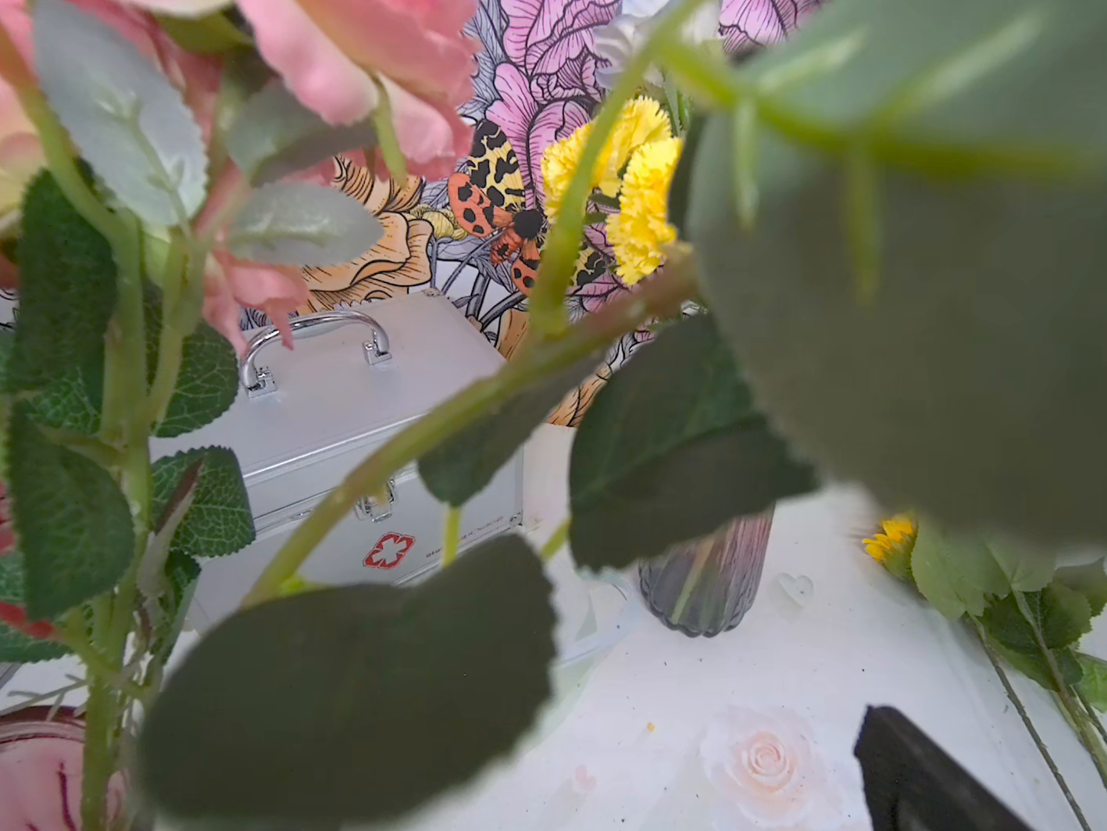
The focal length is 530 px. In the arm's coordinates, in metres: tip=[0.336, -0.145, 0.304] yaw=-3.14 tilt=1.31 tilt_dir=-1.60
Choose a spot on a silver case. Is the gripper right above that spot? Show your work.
Silver case: pixel (301, 434)
Spot straight below the gripper: below the picture
Offset right in the picture ≈ -0.183 m
Offset up in the picture ≈ 0.220 m
Picture right, in the arm's axes = (cos(yaw), sin(yaw)) = (cos(-3.14), sin(-3.14)) = (-1.000, -0.002)
Picture up, in the arm's axes = (-sin(yaw), cos(yaw)) = (0.002, -1.000)
Move = offset right × picture right + offset up × picture up = -0.183 × (-1.000, -0.002) + 0.220 × (0.002, -1.000) = (0.183, -0.220) m
Target = tip + move = (0.336, -0.145) + (0.183, -0.220) = (0.519, -0.365) m
Distance to move = √(0.183² + (-0.220)²) = 0.286 m
Lined up (within 0.02 m)? 0.286 ≥ 0.02, so no
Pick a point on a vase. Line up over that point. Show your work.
Vase: pixel (697, 584)
Spot straight below the gripper: below the picture
Offset right in the picture ≈ 0.095 m
Offset up in the picture ≈ 0.201 m
Picture right, in the arm's axes = (cos(yaw), sin(yaw)) = (cos(-3.14), sin(-3.14)) = (-1.000, -0.002)
Picture up, in the arm's axes = (-sin(yaw), cos(yaw)) = (0.002, -1.000)
Move = offset right × picture right + offset up × picture up = 0.095 × (-1.000, -0.002) + 0.201 × (0.002, -1.000) = (-0.095, -0.201) m
Target = tip + move = (0.336, -0.145) + (-0.095, -0.201) = (0.241, -0.346) m
Distance to move = √((-0.095)² + (-0.201)²) = 0.222 m
Already lined up (within 0.02 m)? 0.222 ≥ 0.02, so no
